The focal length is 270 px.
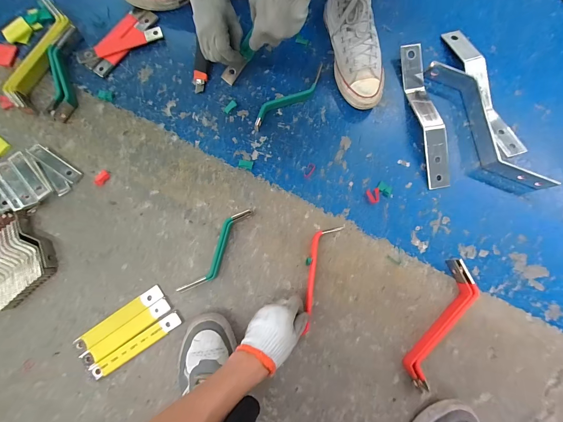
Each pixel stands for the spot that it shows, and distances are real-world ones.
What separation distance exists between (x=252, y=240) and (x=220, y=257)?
7.5 cm

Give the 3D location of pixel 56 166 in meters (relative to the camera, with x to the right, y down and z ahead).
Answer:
(-0.462, -0.092, 0.554)

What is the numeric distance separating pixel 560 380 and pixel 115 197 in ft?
3.211

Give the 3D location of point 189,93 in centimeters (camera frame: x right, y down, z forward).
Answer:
(-20.9, -26.5, 60.8)

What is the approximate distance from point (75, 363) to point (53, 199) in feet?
1.065

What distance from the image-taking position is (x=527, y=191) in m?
0.594

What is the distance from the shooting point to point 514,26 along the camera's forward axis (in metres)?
0.656

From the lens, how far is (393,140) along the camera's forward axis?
0.614 metres

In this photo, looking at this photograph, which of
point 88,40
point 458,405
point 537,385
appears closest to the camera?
point 458,405

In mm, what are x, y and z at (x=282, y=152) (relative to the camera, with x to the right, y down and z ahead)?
(3, -129, 597)

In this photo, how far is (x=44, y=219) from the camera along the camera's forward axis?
21.63 inches

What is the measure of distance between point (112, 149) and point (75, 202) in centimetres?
13.2

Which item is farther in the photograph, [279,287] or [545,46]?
[545,46]

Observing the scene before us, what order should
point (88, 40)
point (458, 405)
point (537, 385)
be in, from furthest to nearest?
point (88, 40)
point (537, 385)
point (458, 405)

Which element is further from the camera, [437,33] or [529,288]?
[437,33]

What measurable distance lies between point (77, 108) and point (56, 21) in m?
0.210

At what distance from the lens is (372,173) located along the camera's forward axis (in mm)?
597

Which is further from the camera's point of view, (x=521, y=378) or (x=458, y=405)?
(x=521, y=378)

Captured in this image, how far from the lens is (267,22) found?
423 millimetres

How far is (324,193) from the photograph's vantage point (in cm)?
59.0

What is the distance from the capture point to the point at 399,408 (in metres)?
0.521

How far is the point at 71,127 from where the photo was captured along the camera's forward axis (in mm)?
591

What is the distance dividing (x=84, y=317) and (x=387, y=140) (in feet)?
2.376
